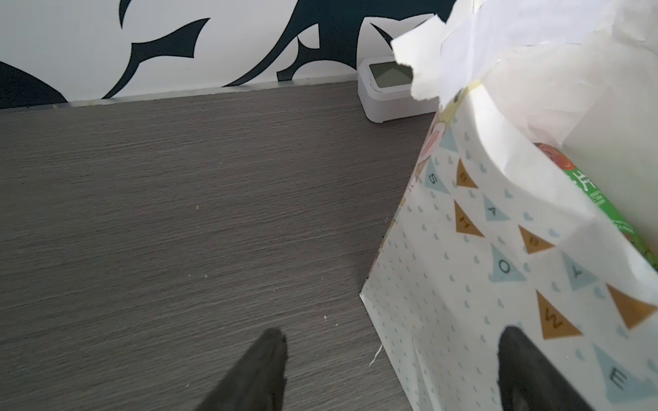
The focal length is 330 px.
Would you say pixel <545, 92> or pixel <182, 33> is farther from the camera? Answer: pixel <182, 33>
Would you say pixel <49, 100> or pixel <210, 162> is farther from the camera? Answer: pixel <49, 100>
Would you say pixel <415, 70> or pixel <438, 391> is farther from the camera? Answer: pixel <438, 391>
Estimate the distance that separates pixel <210, 162> and pixel <49, 100>. (Unit: meters) Leave out the unit. Answer: 0.241
What distance separates pixel <286, 24> from the camera (meters)? Leave out the unit. Answer: 0.426
Please give distance of pixel <545, 92> from pixel <286, 24>. (Unit: meters) Leave out the unit. Answer: 0.336
